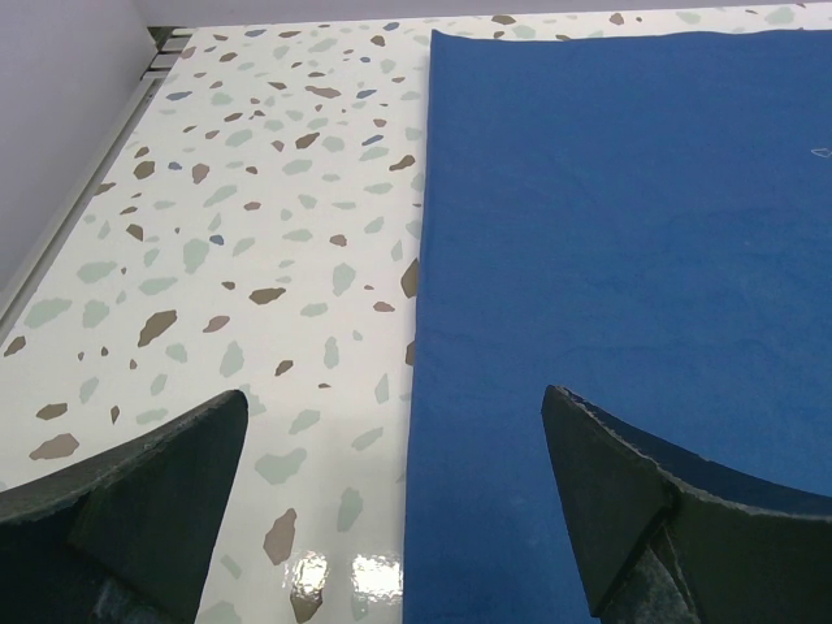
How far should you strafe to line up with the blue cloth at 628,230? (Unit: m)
right by 0.121 m
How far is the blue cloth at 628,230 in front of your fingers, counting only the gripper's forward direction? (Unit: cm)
13.8 cm
